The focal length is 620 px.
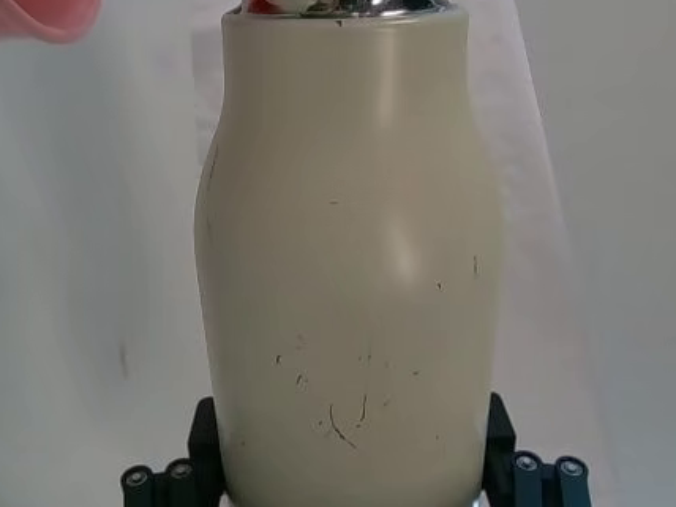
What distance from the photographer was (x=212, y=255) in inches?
4.98

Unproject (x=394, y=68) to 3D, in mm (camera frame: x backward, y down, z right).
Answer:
(-105, -32, 10)

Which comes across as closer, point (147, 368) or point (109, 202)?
point (109, 202)

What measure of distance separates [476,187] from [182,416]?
337mm

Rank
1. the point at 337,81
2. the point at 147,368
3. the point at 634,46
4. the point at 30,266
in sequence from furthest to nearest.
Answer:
the point at 634,46 → the point at 147,368 → the point at 30,266 → the point at 337,81

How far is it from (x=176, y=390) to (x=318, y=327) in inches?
12.20

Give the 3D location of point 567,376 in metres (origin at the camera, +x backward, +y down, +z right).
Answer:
(-0.514, 0.099, 0.186)

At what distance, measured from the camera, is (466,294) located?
4.97 inches

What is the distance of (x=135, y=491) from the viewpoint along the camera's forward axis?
14.5 centimetres

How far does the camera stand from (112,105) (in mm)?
354

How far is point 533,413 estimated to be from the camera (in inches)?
20.02

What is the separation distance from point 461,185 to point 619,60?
602 mm

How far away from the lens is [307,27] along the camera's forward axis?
0.338ft

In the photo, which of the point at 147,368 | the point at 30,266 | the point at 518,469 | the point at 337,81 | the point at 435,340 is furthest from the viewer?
the point at 147,368

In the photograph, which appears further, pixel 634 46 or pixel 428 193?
pixel 634 46

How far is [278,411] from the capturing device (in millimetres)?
135

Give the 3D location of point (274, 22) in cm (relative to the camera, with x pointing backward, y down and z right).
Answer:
(-10.5, -4.0, -1.1)

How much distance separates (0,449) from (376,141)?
0.605 ft

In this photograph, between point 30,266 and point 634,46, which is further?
point 634,46

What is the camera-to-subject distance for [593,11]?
627 mm

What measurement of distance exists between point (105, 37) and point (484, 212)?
0.304 m

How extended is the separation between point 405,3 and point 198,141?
451 mm

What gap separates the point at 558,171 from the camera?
0.634 meters
